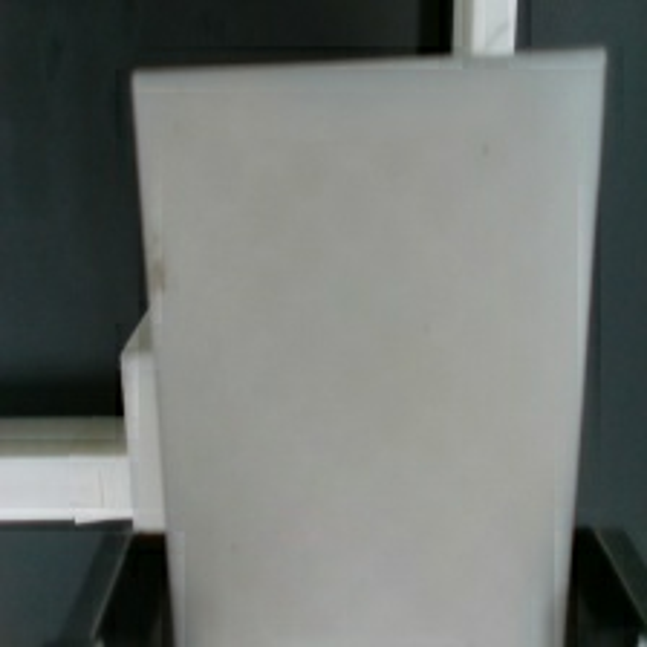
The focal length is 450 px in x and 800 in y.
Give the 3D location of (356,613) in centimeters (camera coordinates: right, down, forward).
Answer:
(0.5, 2.8, 7.7)

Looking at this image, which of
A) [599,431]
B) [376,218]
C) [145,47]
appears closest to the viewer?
[376,218]

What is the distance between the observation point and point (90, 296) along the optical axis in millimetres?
249

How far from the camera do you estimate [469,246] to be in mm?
68

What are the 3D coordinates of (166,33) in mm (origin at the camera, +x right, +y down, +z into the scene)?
(-82, -81, 231)

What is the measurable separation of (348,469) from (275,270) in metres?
0.021

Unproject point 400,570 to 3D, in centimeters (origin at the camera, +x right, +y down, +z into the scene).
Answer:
(1.2, 2.3, 7.6)

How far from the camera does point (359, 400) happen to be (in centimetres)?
7.1

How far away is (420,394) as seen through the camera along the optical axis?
0.233ft

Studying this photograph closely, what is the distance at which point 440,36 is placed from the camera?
0.783 ft

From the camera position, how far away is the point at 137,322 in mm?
252

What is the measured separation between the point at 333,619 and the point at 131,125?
20.8 cm

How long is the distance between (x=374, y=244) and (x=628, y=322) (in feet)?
0.861

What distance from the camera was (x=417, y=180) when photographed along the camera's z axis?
6.6cm

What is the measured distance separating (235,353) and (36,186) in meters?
0.222

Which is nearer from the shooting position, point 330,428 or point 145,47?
point 330,428

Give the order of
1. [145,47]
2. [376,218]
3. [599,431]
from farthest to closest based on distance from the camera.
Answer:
[599,431]
[145,47]
[376,218]

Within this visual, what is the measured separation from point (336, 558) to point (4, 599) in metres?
0.285

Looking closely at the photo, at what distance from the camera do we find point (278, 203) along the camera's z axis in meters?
0.066

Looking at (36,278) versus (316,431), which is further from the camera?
(36,278)

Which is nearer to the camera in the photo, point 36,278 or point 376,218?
point 376,218

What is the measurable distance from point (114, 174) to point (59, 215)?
0.032 meters

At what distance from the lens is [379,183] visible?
0.216ft
